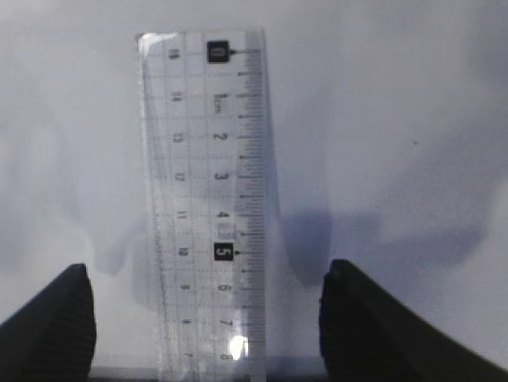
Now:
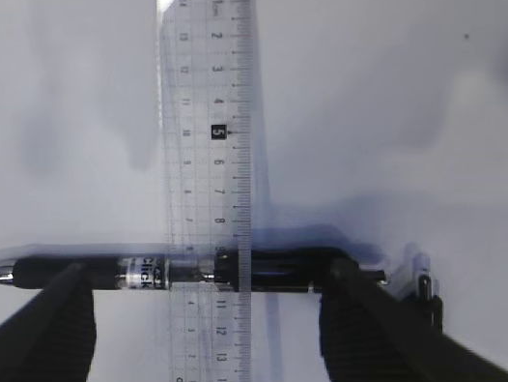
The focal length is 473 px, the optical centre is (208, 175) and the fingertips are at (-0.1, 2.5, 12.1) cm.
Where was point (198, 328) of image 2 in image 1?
out of view
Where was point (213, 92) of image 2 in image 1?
[216, 204]
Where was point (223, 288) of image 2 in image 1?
out of view
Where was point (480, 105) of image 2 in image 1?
out of view
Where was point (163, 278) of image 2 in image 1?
out of view
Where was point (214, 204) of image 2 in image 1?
[219, 338]
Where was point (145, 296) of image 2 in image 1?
out of view
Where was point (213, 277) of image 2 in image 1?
out of view
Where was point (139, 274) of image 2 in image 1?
out of view
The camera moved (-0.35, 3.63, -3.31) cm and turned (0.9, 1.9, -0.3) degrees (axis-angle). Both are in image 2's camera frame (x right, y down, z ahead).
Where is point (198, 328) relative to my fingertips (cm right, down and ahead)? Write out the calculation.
Same point in image 1: out of view, so can't triangulate
Depth: about 17.1 cm
Right of the camera = (x - centre x) * depth / focal length = (198 - 208) * 17.1 / 473 = -0.4 cm
Down from the camera = (y - centre y) * depth / focal length = (328 - 175) * 17.1 / 473 = 5.5 cm
From the fingertips = (right, down, depth) - fingertips = (-0.4, 5.5, 17.1) - (-0.1, 2.5, 12.1) = (-0.3, 3.0, 5.0) cm
Between the fingers? no
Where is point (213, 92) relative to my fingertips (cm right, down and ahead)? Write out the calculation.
Same point in image 1: (216, 204)
Lens distortion: small
Without the rotation = (216, 204) rotated by (-0.9, -1.9, 0.3) degrees = (200, 211)
Shift in y = 211 - 92 = 119 px
Pixels from centre = 211 - 175 = 36 px
Depth = (focal length * move down - pixels from centre * move ahead) / shift = (473 * 3.63 - 36 * (-3.31)) / 119 = (1716.99 - (-119.16)) / 119 = 1836.15 / 119 = 15.4 cm
Right of the camera = (x - centre x) * depth / focal length = (213 - 208) * 15.4 / 473 = 0.2 cm
Down from the camera = (y - centre y) * depth / focal length = (92 - 175) * 15.4 / 473 = -2.7 cm
From the fingertips = (right, down, depth) - fingertips = (0.2, -2.7, 15.4) - (-0.1, 2.5, 12.1) = (0.3, -5.2, 3.3) cm
Between the fingers? no
